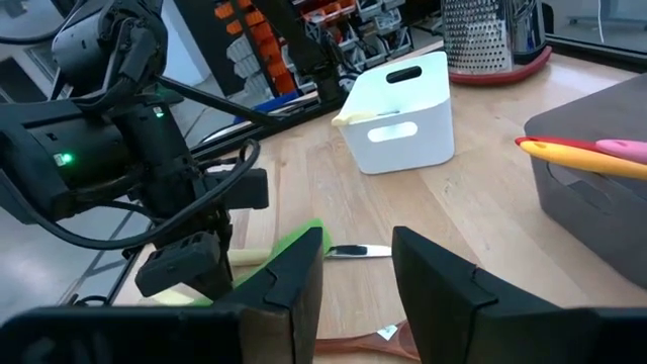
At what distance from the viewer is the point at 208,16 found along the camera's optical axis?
3221 millimetres

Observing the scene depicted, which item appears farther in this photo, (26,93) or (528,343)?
(26,93)

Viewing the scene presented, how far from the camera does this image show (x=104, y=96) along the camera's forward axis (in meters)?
0.223

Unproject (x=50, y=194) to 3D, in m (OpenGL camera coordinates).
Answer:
(-0.165, -0.006, -0.195)

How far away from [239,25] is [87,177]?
251.7cm

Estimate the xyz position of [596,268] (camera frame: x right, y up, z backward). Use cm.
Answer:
(19.8, -6.1, -23.7)

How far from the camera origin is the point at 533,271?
253mm

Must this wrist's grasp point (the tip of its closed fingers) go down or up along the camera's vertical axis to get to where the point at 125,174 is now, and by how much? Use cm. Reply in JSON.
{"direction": "up", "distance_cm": 2.6}

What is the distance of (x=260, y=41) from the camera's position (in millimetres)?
2390

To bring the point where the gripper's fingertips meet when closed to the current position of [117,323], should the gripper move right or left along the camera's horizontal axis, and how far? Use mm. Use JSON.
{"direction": "left", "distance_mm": 33}

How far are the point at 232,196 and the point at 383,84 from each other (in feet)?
1.123

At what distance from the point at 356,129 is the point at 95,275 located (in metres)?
2.357

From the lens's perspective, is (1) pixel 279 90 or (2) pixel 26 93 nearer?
(1) pixel 279 90

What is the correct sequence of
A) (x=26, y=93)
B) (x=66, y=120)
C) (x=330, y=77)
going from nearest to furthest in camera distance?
(x=66, y=120), (x=330, y=77), (x=26, y=93)

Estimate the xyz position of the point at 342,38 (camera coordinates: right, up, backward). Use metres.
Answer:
(0.112, 0.943, -2.122)

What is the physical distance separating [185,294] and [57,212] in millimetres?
100

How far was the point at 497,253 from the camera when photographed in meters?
0.278

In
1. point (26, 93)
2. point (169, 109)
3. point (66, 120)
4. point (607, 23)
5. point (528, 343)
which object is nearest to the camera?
point (528, 343)

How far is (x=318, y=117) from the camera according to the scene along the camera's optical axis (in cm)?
68.5

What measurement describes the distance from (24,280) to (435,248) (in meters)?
3.214

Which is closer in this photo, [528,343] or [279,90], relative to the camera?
[528,343]

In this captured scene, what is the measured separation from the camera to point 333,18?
79.92 inches

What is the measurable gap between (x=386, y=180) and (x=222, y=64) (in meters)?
3.523

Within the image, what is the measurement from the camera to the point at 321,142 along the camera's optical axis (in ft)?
1.907

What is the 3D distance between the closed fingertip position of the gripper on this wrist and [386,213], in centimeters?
26.6

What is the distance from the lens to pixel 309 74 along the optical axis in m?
0.641

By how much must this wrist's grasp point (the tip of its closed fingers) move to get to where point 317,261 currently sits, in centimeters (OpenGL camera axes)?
(-1.2, -0.1, 2.6)
